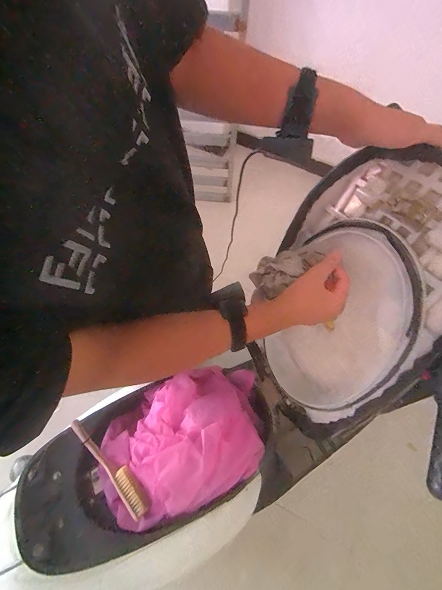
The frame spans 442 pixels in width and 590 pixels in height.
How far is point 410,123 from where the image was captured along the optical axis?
1.082 feet

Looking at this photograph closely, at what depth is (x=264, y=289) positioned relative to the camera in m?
0.432

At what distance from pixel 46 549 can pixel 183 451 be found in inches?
10.54

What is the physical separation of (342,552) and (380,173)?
1396 mm

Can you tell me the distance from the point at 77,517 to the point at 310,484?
39.09 inches

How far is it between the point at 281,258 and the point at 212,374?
37.6 cm

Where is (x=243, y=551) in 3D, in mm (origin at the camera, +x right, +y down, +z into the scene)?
(95, 1105, 1156)

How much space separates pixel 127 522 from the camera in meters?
0.499

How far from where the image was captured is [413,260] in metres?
0.378

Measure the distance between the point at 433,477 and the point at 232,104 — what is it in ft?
1.845

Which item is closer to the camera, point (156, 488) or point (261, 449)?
point (156, 488)

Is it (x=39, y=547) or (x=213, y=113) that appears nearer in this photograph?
(x=213, y=113)

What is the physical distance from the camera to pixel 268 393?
0.699m

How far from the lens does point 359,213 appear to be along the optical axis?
44.5 centimetres

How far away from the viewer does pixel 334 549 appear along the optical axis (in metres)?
1.050

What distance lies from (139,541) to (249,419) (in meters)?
0.302

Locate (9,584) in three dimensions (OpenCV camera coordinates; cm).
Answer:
(-43.6, 59.7, 55.4)

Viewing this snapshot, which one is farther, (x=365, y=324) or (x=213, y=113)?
(x=365, y=324)

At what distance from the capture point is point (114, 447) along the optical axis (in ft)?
1.849

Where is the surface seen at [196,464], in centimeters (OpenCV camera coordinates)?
(-4.7, 32.0, 50.7)

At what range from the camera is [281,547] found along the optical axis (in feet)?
3.813
